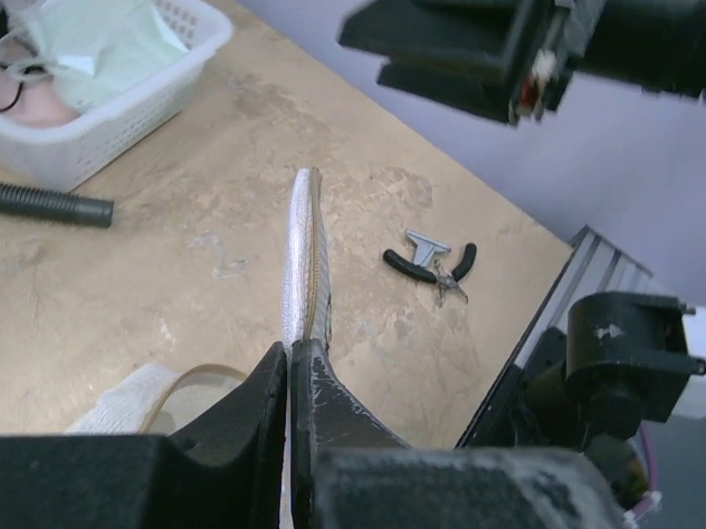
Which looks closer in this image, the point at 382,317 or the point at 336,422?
the point at 336,422

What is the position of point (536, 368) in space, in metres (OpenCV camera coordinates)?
(0.173, 0.099, 0.464)

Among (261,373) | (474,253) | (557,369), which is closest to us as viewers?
(261,373)

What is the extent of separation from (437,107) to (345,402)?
1.978ft

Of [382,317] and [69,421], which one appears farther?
[382,317]

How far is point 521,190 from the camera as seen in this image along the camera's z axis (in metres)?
0.65

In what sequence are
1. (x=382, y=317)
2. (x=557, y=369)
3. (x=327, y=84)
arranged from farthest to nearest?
1. (x=327, y=84)
2. (x=382, y=317)
3. (x=557, y=369)

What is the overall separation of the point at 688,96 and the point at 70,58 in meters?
0.46

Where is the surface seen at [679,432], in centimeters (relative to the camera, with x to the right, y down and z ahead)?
(32.0, 16.5, 48.6)

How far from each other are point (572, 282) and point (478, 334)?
162 mm

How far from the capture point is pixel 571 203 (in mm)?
624

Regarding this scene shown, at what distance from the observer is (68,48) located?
16.59 inches

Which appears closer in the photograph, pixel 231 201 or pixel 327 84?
pixel 231 201

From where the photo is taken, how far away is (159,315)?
37.7 centimetres

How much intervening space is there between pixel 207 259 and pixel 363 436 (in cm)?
37.1

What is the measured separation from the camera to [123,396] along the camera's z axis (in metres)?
0.33

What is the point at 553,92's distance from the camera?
211mm

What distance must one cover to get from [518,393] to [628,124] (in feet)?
1.07

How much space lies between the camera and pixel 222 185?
18.98 inches

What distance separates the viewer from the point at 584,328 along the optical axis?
0.35 meters

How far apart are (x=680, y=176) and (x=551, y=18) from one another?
44.6 centimetres

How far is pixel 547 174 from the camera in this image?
2.037 ft

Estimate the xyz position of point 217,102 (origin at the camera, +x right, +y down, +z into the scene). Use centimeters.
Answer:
(-16.0, -19.1, 55.6)
